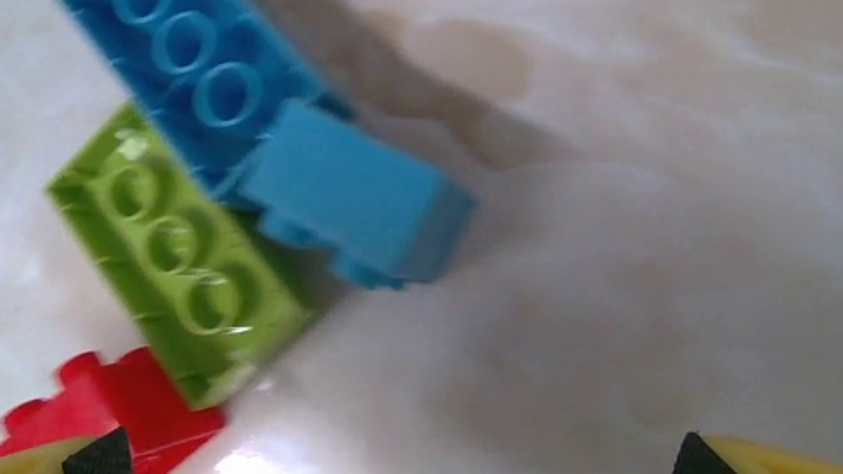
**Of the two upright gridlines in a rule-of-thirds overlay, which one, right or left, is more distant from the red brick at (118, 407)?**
right

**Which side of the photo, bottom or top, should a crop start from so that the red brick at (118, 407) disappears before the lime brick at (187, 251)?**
bottom

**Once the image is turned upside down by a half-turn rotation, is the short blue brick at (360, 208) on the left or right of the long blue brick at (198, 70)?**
left

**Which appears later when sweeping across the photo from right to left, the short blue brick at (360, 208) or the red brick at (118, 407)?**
the red brick

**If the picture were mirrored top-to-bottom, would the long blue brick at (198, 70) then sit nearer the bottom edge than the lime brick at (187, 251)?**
yes

